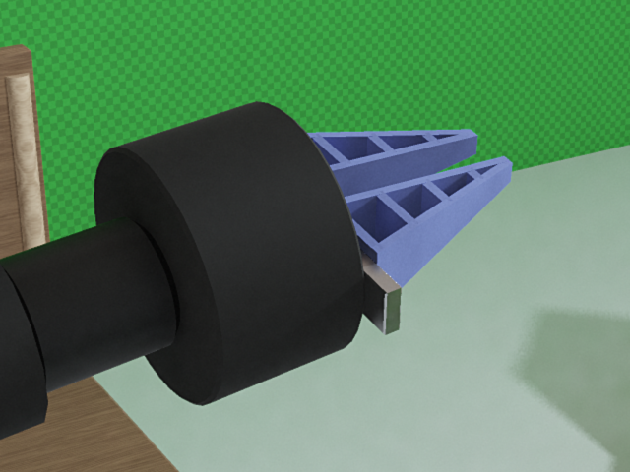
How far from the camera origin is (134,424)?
72.15 inches

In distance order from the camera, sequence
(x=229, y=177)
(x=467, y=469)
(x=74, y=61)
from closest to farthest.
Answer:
1. (x=229, y=177)
2. (x=467, y=469)
3. (x=74, y=61)

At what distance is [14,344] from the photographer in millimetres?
441

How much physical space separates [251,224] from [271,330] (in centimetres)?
3.2

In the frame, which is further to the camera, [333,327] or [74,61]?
[74,61]

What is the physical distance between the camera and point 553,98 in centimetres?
383.7

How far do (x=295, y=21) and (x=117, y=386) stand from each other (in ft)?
3.143

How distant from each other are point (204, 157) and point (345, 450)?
2230mm

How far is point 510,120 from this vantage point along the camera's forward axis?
12.454 ft

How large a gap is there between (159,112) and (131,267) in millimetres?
2905

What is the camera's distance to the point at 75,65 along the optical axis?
10.565 feet

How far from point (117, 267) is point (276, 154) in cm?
5.7

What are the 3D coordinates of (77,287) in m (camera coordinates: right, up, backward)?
(-0.068, -0.015, -0.459)

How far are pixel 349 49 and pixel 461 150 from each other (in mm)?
2996

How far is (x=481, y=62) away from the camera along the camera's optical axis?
3700 millimetres

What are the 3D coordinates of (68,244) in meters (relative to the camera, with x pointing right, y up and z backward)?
(-0.072, -0.002, -0.469)

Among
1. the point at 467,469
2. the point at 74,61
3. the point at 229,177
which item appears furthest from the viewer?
the point at 74,61

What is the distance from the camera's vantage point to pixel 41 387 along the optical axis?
449 mm

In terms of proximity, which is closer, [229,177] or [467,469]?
[229,177]

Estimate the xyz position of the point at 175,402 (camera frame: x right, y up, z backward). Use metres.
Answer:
(-0.245, -0.294, -2.834)

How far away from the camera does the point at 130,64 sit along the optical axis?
129.03 inches

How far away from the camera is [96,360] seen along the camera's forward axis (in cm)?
46.6
